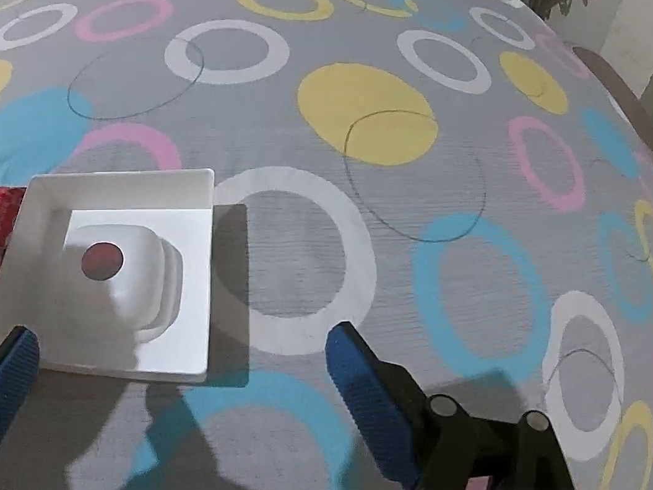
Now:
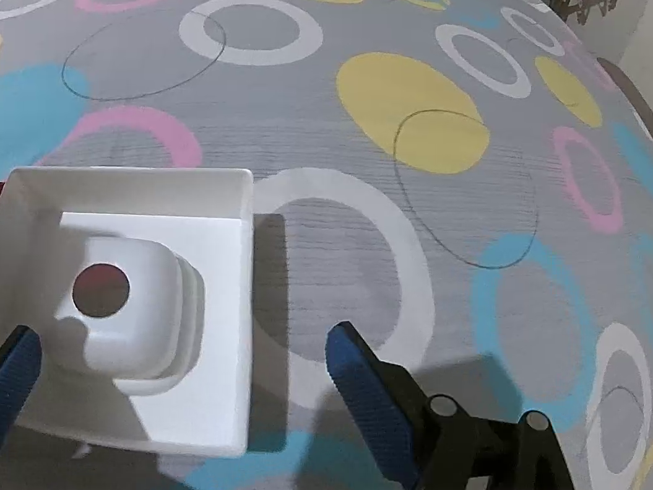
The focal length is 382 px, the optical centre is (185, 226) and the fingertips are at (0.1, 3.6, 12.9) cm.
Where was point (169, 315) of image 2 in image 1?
[154, 281]
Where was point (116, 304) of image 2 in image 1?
[113, 272]
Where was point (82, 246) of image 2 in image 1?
[88, 233]
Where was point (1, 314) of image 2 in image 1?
[25, 288]
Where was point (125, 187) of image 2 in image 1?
[119, 187]
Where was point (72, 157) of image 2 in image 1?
[79, 166]
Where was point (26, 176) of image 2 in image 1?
[43, 182]
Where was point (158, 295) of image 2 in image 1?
[145, 266]
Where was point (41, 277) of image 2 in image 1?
[56, 257]
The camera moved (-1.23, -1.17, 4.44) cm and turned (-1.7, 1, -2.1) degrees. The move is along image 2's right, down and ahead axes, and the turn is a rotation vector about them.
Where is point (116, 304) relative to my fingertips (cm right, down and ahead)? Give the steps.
In image 1: (113, 272)
Lens distortion: small
With the camera's turn undone = (113, 272) rotated by (1.7, -1, 2.1) degrees = (105, 258)
Disparity in y = 258 - 304 = -46 px
Pixels from centre = 258 - 226 = 32 px
Depth = (focal length · move down - pixels from centre · move ahead) / disparity = (382 · (-1.17) - 32 · 4.44) / (-46) = (-446.94 - 142.08) / (-46) = -589.02 / (-46) = 12.8 cm
Right of the camera = (x - centre x) · depth / focal length = (116 - 185) · 12.8 / 382 = -2.3 cm
Down from the camera = (y - centre y) · depth / focal length = (304 - 226) · 12.8 / 382 = 2.6 cm
From the fingertips = (right, down, depth) - fingertips = (-2.3, 2.6, 12.8) - (0.1, 3.6, 12.9) = (-2.4, -1.0, -0.1) cm
Is that point where the fingertips would close? maybe
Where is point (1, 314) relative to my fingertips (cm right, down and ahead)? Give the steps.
In image 1: (25, 288)
Lens distortion: too large to triangulate
Depth by eye ≈ 13.5 cm
Right of the camera ≈ -7.2 cm
Down from the camera ≈ 3.5 cm
From the fingertips = (right, down, depth) - fingertips = (-7.2, 3.5, 13.5) - (0.1, 3.6, 12.9) = (-7.3, -0.1, 0.6) cm
Is that point where the fingertips would close? no
